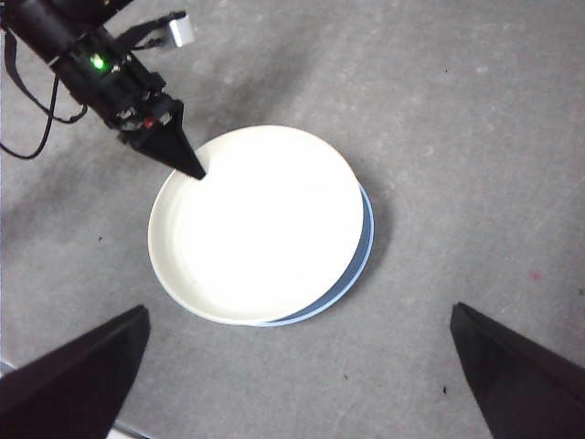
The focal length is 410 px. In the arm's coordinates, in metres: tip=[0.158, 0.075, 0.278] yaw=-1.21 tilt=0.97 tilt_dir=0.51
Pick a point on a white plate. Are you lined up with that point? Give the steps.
White plate: pixel (250, 241)
Spot straight below the gripper: (367, 427)
Error right in the picture ≈ -0.099 m
Error up in the picture ≈ 0.163 m
Picture right, in the arm's axes = (cos(yaw), sin(yaw)) = (cos(-1.21), sin(-1.21)) = (0.353, -0.936)
Picture up, in the arm's axes = (-sin(yaw), cos(yaw)) = (0.936, 0.353)
Move = error right × picture right + error up × picture up = -0.099 × (0.353, -0.936) + 0.163 × (0.936, 0.353) = (0.118, 0.150) m
New position = tip + move = (0.158, 0.075) + (0.118, 0.150) = (0.276, 0.225) m
Distance to move = √(0.118² + 0.150²) = 0.191 m
Lined up (within 0.02 m)? 0.191 ≥ 0.02, so no
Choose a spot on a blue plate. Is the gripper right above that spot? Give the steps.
Blue plate: pixel (356, 265)
Spot straight below the gripper: (367, 427)
Error right in the picture ≈ 0.004 m
Error up in the picture ≈ 0.130 m
Picture right, in the arm's axes = (cos(yaw), sin(yaw)) = (cos(-1.21), sin(-1.21)) = (0.353, -0.936)
Picture up, in the arm's axes = (-sin(yaw), cos(yaw)) = (0.936, 0.353)
Move = error right × picture right + error up × picture up = 0.004 × (0.353, -0.936) + 0.130 × (0.936, 0.353) = (0.123, 0.042) m
New position = tip + move = (0.158, 0.075) + (0.123, 0.042) = (0.281, 0.117) m
Distance to move = √(0.123² + 0.042²) = 0.130 m
Lined up (within 0.02 m)? 0.130 ≥ 0.02, so no
